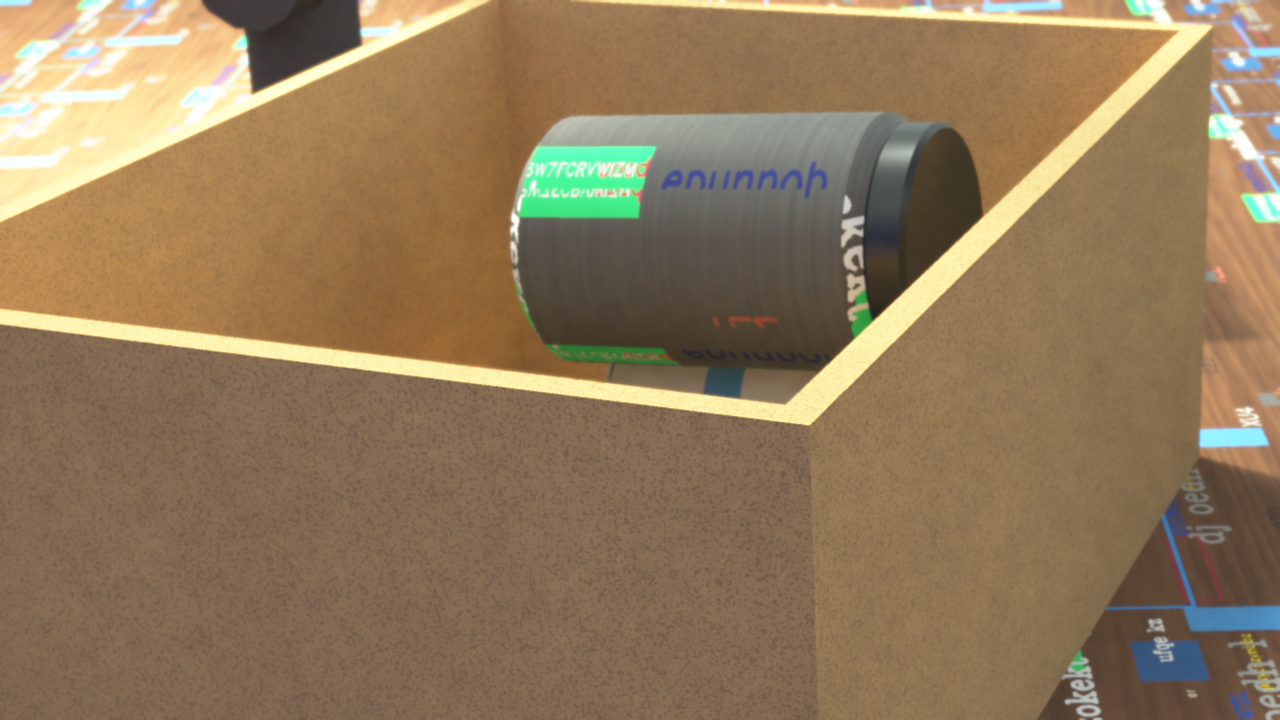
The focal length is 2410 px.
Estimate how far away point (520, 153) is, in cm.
101.1
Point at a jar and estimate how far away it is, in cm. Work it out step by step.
Pixel: (732, 233)
Edge pixels: (747, 114), (747, 368)
Size in the image = 368 - 114 = 254 px
True size ≈ 8.6 cm
Depth = focal length * true size / size in the image = 2410 * 8.6 / 254 = 81.6 cm
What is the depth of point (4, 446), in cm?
65.2
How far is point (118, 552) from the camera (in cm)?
64.7
